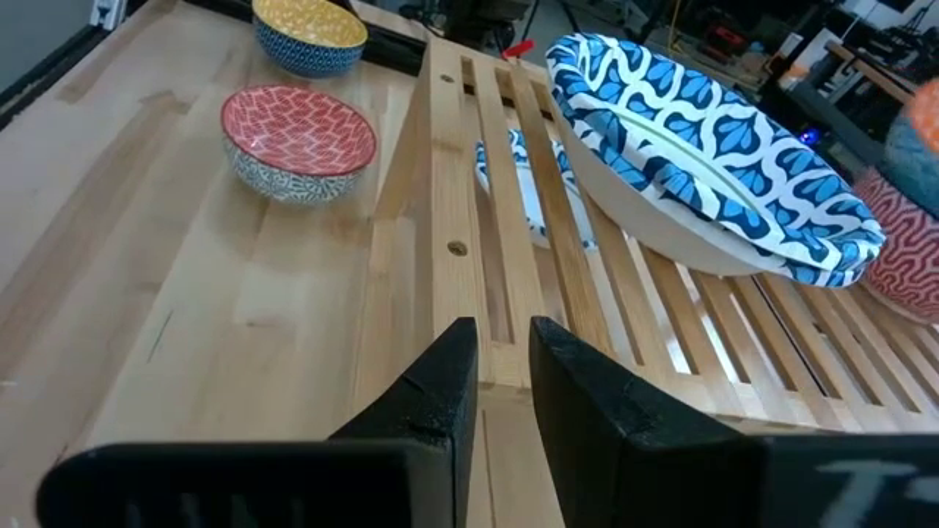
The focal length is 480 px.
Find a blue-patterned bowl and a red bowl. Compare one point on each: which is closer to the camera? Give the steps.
Blue-patterned bowl: at (706, 189), depth ≈ 17.4 cm
Red bowl: at (901, 277), depth ≈ 26.1 cm
Depths: 17.4 < 26.1
Answer: blue-patterned bowl
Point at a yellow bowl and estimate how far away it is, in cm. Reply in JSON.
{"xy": [330, 34], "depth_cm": 56.2}
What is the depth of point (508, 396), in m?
0.154
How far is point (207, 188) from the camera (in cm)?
38.0
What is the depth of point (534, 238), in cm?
23.7
